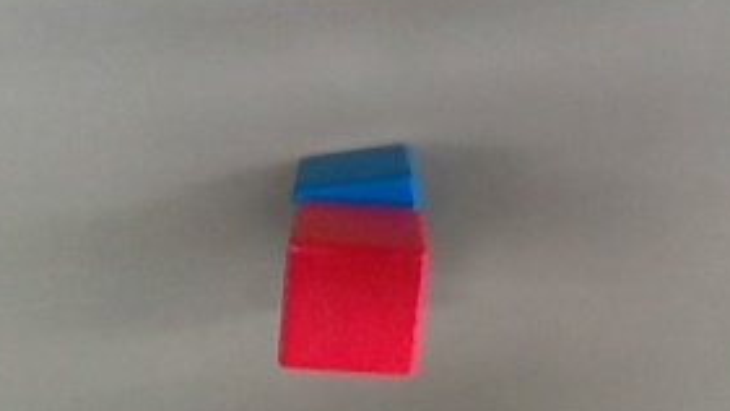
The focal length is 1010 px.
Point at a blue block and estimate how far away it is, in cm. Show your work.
Location: (372, 175)
Endpoints: (297, 175), (414, 175)
Size in pixels = 414 - 297 = 117 px
Physical size: about 5.0 cm
Depth = focal length * physical size / size in pixels = 1010 * 5.0 / 117 = 43.2 cm
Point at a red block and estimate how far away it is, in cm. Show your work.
Location: (357, 261)
Endpoints: (347, 369), (361, 206)
Size in pixels = sqrt((361 - 347)^2 + (369 - 206)^2) = 164 px
Physical size: about 6.0 cm
Depth = focal length * physical size / size in pixels = 1010 * 6.0 / 164 = 37.0 cm
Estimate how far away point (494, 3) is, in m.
0.436
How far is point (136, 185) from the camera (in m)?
0.441
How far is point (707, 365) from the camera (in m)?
0.481
